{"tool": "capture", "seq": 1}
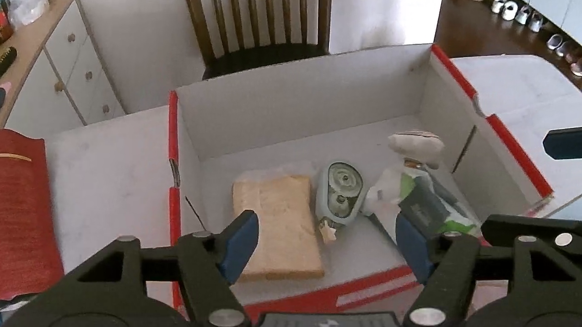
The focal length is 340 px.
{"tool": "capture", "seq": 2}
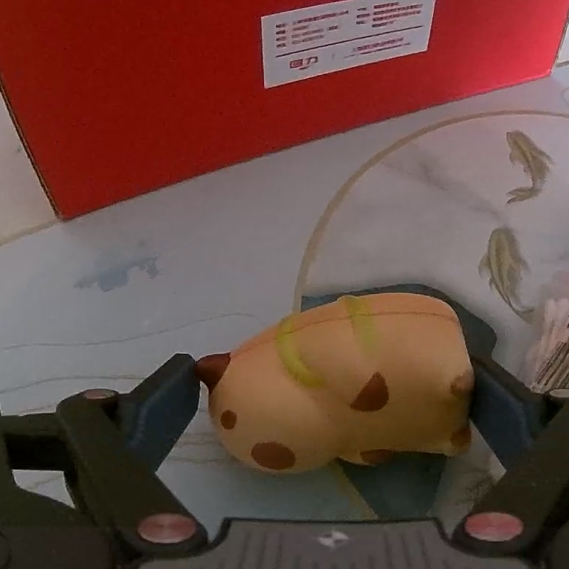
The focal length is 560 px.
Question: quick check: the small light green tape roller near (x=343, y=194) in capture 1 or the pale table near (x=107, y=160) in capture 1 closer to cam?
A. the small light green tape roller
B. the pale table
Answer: A.

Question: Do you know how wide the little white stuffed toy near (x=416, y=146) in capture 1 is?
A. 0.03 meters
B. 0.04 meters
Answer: A.

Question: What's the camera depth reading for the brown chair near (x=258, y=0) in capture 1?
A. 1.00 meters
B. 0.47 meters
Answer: A.

